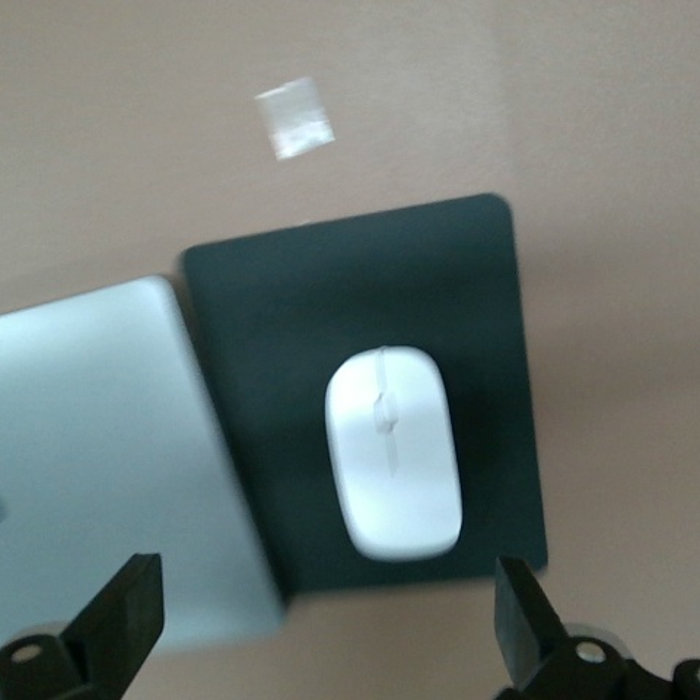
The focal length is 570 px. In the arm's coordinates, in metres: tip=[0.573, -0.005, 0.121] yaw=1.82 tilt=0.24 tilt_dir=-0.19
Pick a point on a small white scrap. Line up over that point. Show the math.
Small white scrap: at (292, 108)
Going straight down, the gripper lands at: (370, 407)
Gap right in the image ≈ -0.035 m
Gap up in the image ≈ 0.139 m
Image right, in the arm's axes = (cos(yaw), sin(yaw)) = (cos(1.82), sin(1.82)) = (-0.247, 0.969)
Image up, in the arm's axes = (-sin(yaw), cos(yaw)) = (-0.969, -0.247)
Move = gap right × image right + gap up × image up = -0.035 × (-0.247, 0.969) + 0.139 × (-0.969, -0.247) = (-0.126, -0.068) m
Target = tip + move = (0.573, -0.005) + (-0.126, -0.068) = (0.447, -0.073) m
Distance to move = √((-0.126)² + (-0.068)²) = 0.143 m
Already lined up (within 0.02 m)? 0.143 ≥ 0.02, so no
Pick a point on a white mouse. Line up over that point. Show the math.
White mouse: at (393, 451)
Going straight down, the gripper lands at: (370, 407)
Gap right in the image ≈ 0.011 m
Gap up in the image ≈ -0.021 m
Image right, in the arm's axes = (cos(yaw), sin(yaw)) = (cos(1.82), sin(1.82)) = (-0.247, 0.969)
Image up, in the arm's axes = (-sin(yaw), cos(yaw)) = (-0.969, -0.247)
Move = gap right × image right + gap up × image up = 0.011 × (-0.247, 0.969) + (-0.021) × (-0.969, -0.247) = (0.018, 0.016) m
Target = tip + move = (0.573, -0.005) + (0.018, 0.016) = (0.591, 0.011) m
Distance to move = √(0.018² + 0.016²) = 0.024 m
Already lined up (within 0.02 m)? 0.024 ≥ 0.02, so no
